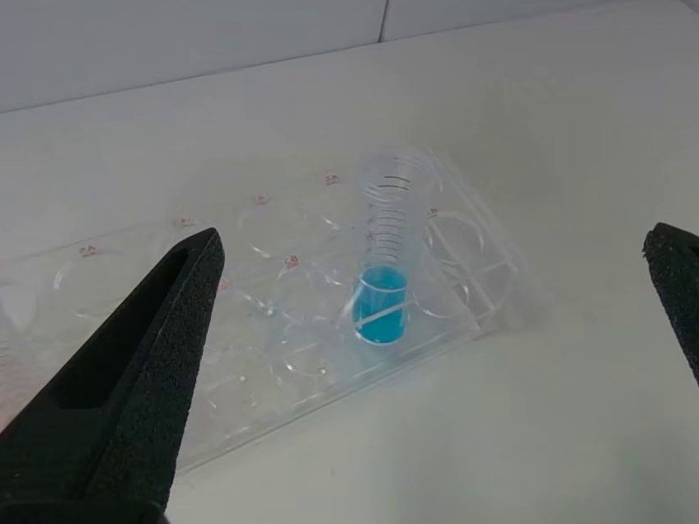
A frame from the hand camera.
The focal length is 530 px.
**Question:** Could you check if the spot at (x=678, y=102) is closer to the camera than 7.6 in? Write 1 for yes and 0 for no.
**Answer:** 0

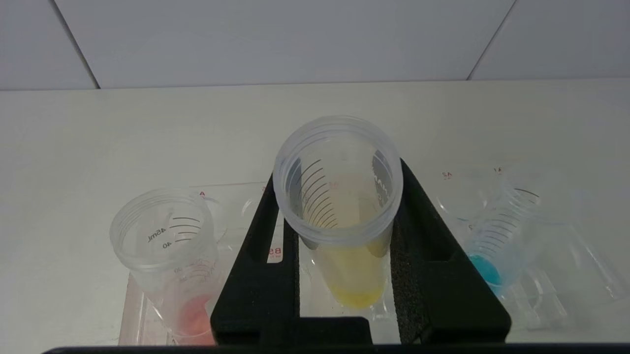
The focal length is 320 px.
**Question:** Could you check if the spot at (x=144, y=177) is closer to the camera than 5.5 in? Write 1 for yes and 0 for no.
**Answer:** 0

